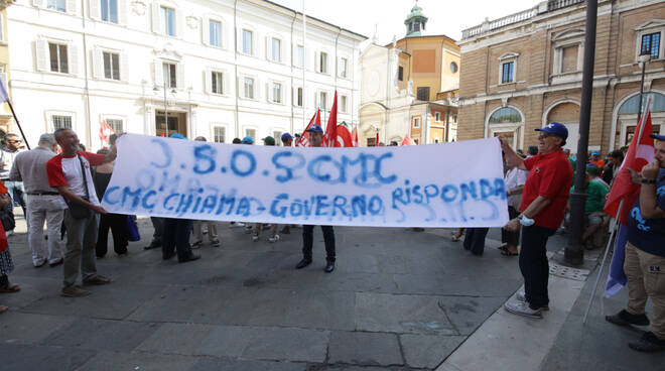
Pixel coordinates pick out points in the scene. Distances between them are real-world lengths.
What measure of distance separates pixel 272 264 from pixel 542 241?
334 cm

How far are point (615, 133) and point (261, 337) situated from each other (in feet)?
97.8

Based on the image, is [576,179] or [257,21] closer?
[576,179]

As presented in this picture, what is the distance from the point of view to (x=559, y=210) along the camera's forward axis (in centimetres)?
304

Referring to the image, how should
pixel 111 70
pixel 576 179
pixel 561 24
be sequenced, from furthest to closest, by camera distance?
pixel 561 24
pixel 111 70
pixel 576 179

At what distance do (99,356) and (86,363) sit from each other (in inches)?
3.8

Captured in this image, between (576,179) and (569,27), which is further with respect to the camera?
(569,27)

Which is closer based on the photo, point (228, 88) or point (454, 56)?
point (228, 88)

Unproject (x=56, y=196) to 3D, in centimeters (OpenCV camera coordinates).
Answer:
(-365, 14, 436)

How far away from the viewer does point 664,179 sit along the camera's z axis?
2.46 meters

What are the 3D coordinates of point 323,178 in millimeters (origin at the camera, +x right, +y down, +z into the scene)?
(-105, -80, 4027)

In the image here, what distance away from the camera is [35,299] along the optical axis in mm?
3561

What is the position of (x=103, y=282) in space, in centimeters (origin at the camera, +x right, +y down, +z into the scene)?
(-278, 118, 398)

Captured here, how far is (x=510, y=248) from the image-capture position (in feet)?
17.2

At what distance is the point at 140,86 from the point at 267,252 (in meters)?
22.8

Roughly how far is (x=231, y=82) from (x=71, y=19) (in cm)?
1050

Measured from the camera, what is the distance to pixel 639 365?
2508 millimetres

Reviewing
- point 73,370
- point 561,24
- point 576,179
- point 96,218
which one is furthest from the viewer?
point 561,24

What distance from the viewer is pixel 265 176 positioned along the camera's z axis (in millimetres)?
4090

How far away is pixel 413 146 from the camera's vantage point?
3.90m

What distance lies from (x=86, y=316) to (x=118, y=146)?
200 centimetres

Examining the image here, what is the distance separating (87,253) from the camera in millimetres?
3916

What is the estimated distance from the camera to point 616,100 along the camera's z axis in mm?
23500
